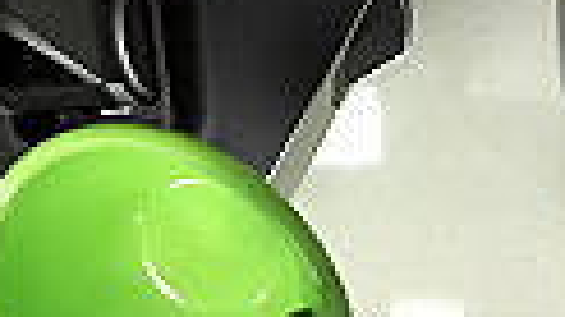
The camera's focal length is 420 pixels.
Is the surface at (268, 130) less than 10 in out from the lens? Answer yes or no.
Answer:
No
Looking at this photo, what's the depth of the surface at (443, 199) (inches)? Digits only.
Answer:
28.7
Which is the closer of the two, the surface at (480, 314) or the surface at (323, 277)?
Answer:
surface at (323, 277)
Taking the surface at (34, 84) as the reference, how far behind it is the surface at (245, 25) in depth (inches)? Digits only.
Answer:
2.8
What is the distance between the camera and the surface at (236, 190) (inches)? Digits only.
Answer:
5.2
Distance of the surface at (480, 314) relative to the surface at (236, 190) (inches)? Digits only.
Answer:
30.6
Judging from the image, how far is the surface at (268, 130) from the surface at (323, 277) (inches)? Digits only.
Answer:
11.3
